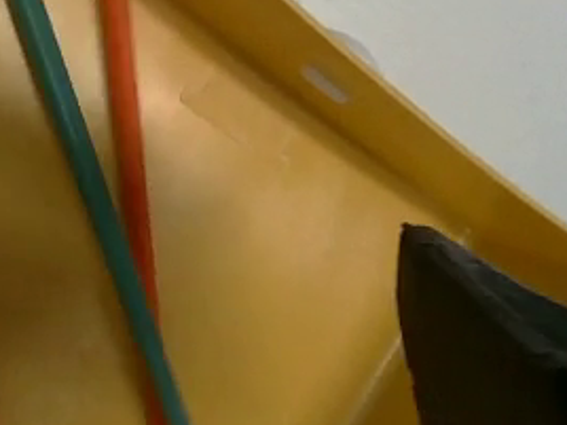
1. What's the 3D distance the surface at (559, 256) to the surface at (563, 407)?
Approx. 15.7 centimetres
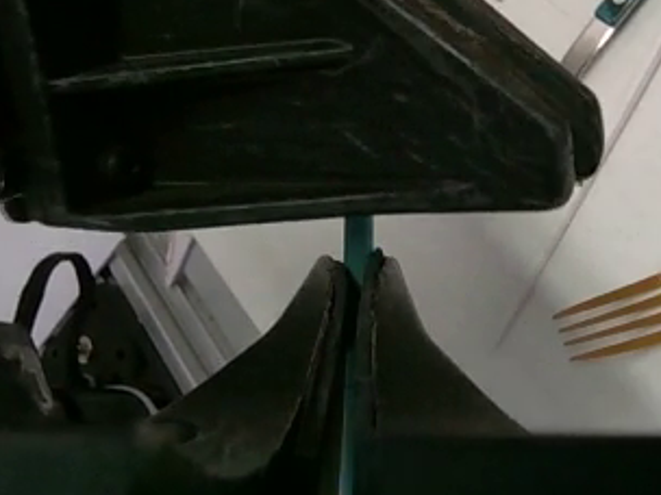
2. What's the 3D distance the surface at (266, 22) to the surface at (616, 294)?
Approx. 25.7 centimetres
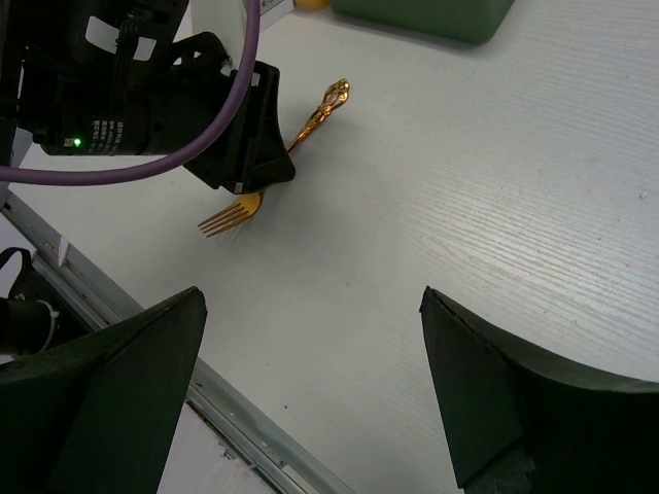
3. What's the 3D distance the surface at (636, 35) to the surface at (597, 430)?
Approx. 35.8 centimetres
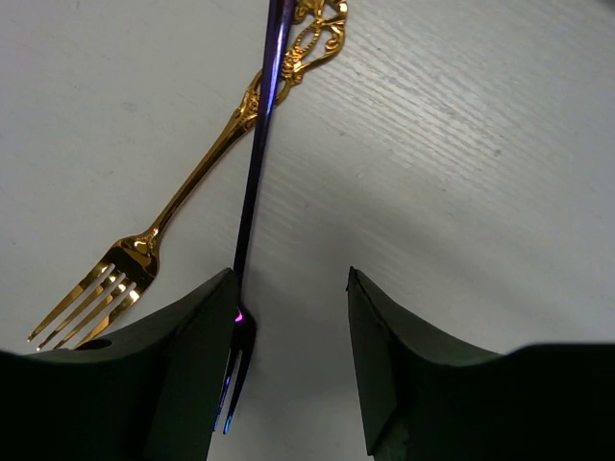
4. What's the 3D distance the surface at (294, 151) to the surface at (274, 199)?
Approx. 2.3 centimetres
